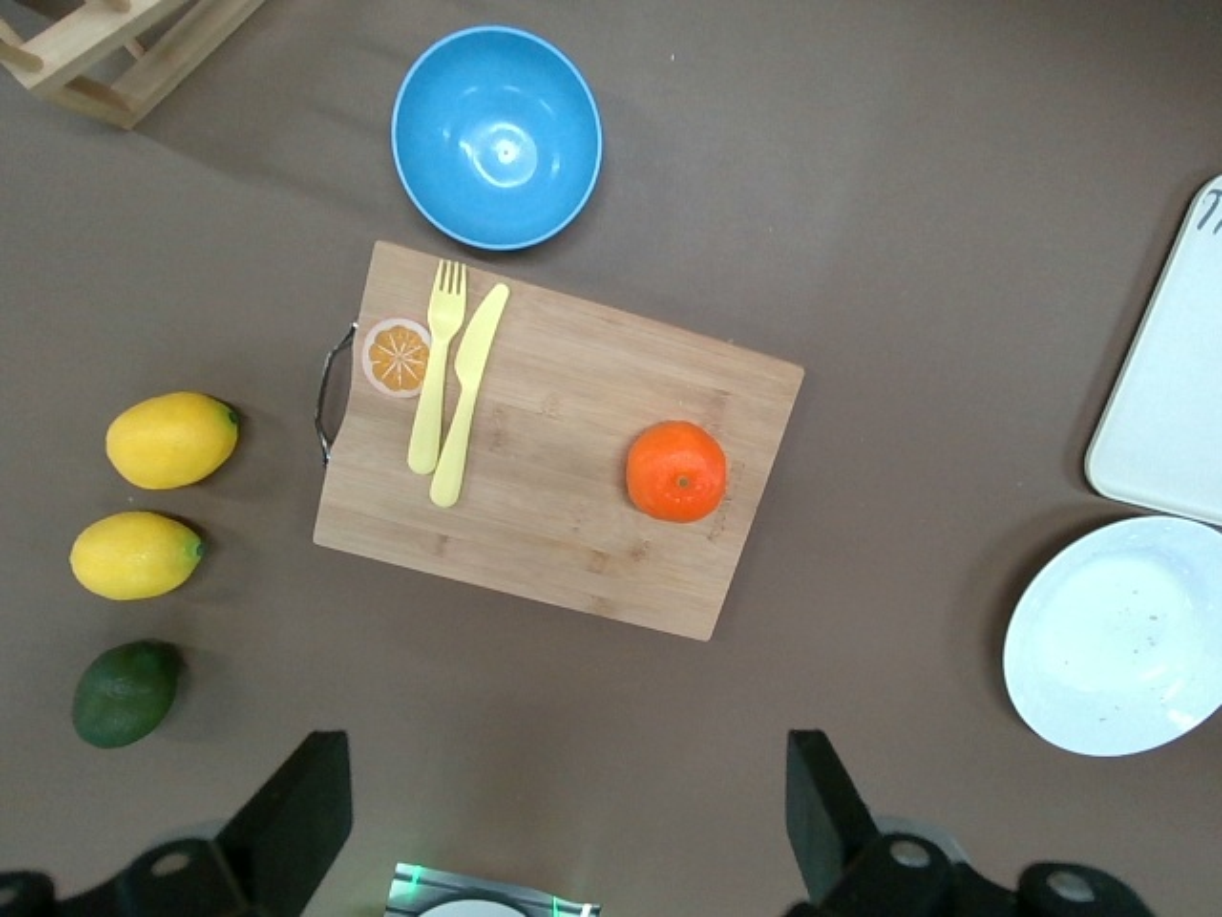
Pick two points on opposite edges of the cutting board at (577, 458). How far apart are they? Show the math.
True span ≈ 32.2 cm
Edge pixels: (350, 392), (755, 510)
Apparent span = √((755 − 350)² + (510 − 392)²) = 422 px
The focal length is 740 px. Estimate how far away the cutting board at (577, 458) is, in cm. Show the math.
Distance from the camera = focal length × true span ÷ apparent span = 740 × 32.2 ÷ 422 = 56.5 cm
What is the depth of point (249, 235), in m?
0.525
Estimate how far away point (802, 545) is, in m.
0.613
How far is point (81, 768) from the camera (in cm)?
61.9
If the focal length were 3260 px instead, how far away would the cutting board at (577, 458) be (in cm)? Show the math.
Distance from the camera = focal length × true span ÷ apparent span = 3260 × 32.2 ÷ 422 = 248.7 cm
